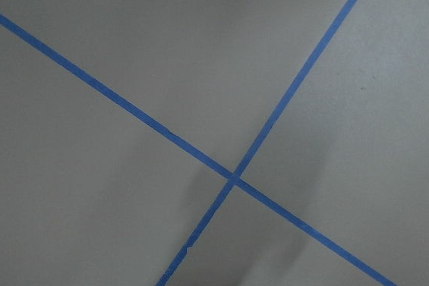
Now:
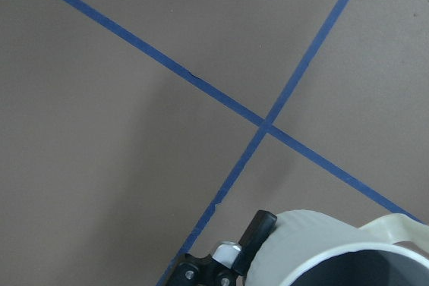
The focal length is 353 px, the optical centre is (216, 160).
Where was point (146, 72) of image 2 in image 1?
[128, 128]
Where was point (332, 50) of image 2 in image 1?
[293, 115]
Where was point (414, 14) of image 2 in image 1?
[362, 88]
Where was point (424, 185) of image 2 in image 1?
[368, 233]
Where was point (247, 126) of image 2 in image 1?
[217, 178]
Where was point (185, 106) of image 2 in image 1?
[163, 160]
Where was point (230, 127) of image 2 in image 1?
[202, 179]
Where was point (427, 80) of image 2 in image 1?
[372, 143]
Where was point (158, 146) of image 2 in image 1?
[136, 195]
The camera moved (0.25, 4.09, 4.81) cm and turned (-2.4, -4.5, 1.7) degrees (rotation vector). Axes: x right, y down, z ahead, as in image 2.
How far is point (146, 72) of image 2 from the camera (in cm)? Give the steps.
In image 1: (128, 128)
Lens distortion: small
With the camera's turn undone = (128, 128) rotated by (2.4, 4.5, -1.7) degrees = (156, 116)
Parallax in y = 116 − 72 = 44 px
Pixels from centre = 116 − 160 = -44 px
Depth = (focal length × move down − pixels from centre × move ahead) ÷ parallax = (353 × 4.09 − (-44) × 4.81) ÷ 44 = (1443.77 − (-211.64)) ÷ 44 = 1655.41 ÷ 44 = 37.6 cm
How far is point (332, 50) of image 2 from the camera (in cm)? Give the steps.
In image 1: (293, 115)
Lens distortion: small
With the camera's turn undone = (293, 115) rotated by (2.4, 4.5, -1.7) degrees = (322, 96)
Parallax in y = 96 − 50 = 46 px
Pixels from centre = 96 − 160 = -64 px
Depth = (focal length × move down − pixels from centre × move ahead) ÷ parallax = (353 × 4.09 − (-64) × 4.81) ÷ 46 = (1443.77 − (-307.84)) ÷ 46 = 1751.61 ÷ 46 = 38.1 cm
